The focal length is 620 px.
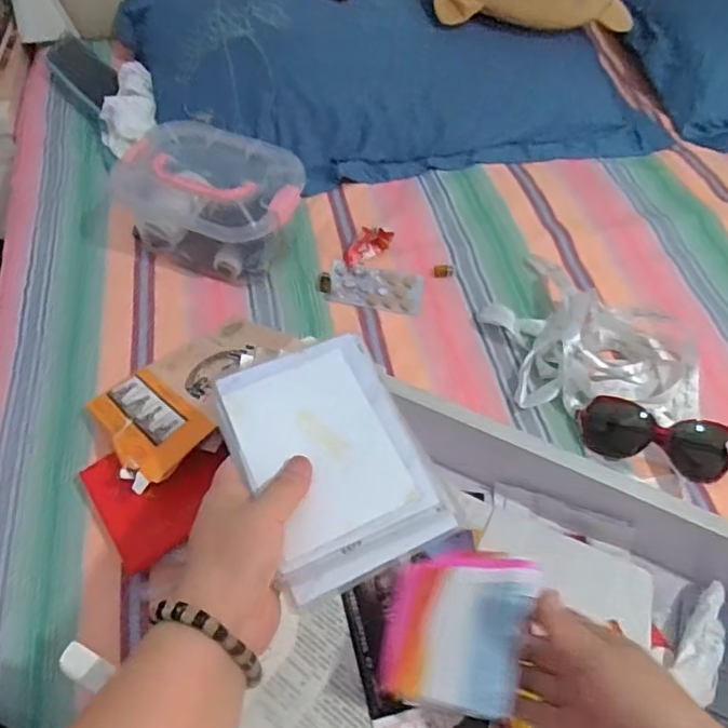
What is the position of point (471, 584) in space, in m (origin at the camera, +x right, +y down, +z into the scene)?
(0.074, 0.152, 0.427)

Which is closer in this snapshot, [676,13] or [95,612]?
[95,612]

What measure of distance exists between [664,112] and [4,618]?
3.448 feet

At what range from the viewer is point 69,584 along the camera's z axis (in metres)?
0.524

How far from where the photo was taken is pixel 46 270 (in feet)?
2.409

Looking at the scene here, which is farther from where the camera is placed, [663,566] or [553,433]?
[553,433]

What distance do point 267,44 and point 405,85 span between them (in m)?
0.194

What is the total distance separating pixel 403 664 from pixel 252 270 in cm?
45.7

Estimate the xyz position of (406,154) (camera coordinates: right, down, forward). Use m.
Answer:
(0.059, -0.287, 0.852)

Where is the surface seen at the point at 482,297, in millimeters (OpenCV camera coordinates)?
(135, -76, 709)

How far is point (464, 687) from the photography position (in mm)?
386

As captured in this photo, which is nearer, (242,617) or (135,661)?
(135,661)

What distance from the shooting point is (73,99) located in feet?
2.944

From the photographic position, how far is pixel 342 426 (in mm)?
403

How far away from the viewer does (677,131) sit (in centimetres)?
93.6

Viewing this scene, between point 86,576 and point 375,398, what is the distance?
306 mm

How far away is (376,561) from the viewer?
358 millimetres

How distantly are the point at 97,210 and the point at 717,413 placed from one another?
74.1cm

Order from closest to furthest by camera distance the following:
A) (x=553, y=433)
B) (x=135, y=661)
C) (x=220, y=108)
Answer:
1. (x=135, y=661)
2. (x=553, y=433)
3. (x=220, y=108)

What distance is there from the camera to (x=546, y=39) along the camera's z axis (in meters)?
0.945

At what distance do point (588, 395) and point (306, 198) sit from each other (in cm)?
44.5

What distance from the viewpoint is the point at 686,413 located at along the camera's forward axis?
2.003 feet

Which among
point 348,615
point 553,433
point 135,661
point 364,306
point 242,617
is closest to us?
point 135,661
